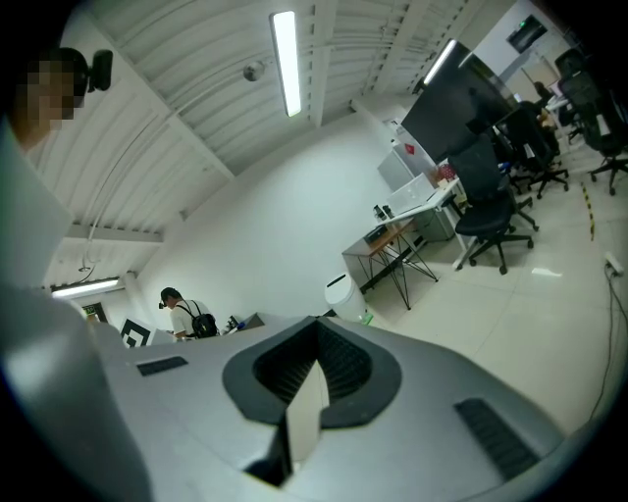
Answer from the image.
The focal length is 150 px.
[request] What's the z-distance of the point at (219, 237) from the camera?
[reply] Roughly 81.0in
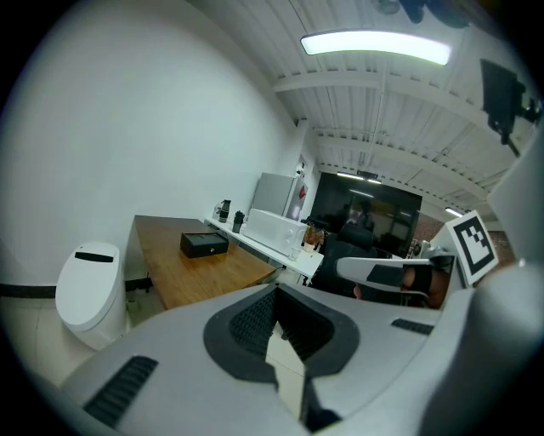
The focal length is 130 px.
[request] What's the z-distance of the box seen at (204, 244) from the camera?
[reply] Roughly 23.7in
